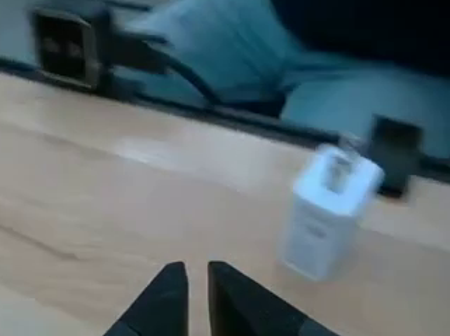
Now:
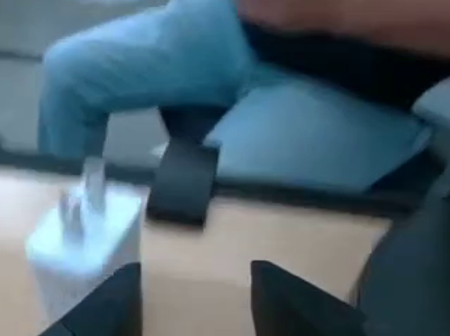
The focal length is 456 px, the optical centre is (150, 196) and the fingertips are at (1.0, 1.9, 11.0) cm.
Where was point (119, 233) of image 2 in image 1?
[363, 191]
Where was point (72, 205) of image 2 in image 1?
[333, 164]
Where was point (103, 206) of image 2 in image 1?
[356, 167]
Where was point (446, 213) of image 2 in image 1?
out of view
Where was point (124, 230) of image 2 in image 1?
[366, 189]
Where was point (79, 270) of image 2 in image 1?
[336, 214]
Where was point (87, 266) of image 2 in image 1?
[343, 212]
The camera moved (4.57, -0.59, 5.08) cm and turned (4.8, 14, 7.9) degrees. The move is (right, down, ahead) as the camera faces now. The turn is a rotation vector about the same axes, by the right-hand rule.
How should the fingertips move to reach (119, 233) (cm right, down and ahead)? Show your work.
Same point in image 1: (363, 191)
Lens distortion: small
Corrected for the turn = (363, 191) rotated by (-4.8, -14, -7.9) degrees = (239, 209)
Disparity in x = 239 - 119 = 120 px
Pixels from centre = 239 - 150 = 89 px
Depth = (focal length * move right - pixels from centre * move ahead) / disparity = (456 * 4.57 - 89 * 5.08) / 120 = (2083.92 - 452.12) / 120 = 1631.8 / 120 = 13.6 cm
Right of the camera = (x - centre x) * depth / focal length = (119 - 150) * 13.6 / 456 = -0.9 cm
Down from the camera = (y - centre y) * depth / focal length = (233 - 196) * 13.6 / 456 = 1.1 cm
From the fingertips = (right, down, depth) - fingertips = (-0.9, 1.1, 13.6) - (1.0, 1.9, 11.0) = (-1.9, -0.8, 2.6) cm
Between the fingers? no
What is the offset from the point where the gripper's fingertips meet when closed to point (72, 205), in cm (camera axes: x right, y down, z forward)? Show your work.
Same point in image 1: (333, 164)
Lens distortion: small
Corrected for the turn = (333, 164) rotated by (-4.8, -14, -7.9) degrees = (210, 187)
Disparity in x = 210 - 72 = 138 px
Pixels from centre = 210 - 150 = 60 px
Depth = (focal length * move right - pixels from centre * move ahead) / disparity = (456 * 4.57 - 60 * 5.08) / 138 = (2083.92 - 304.8) / 138 = 1779.12 / 138 = 12.9 cm
Right of the camera = (x - centre x) * depth / focal length = (72 - 150) * 12.9 / 456 = -2.2 cm
Down from the camera = (y - centre y) * depth / focal length = (205 - 196) * 12.9 / 456 = 0.3 cm
From the fingertips = (right, down, depth) - fingertips = (-2.2, 0.3, 12.9) - (1.0, 1.9, 11.0) = (-3.2, -1.6, 1.9) cm
Between the fingers? no
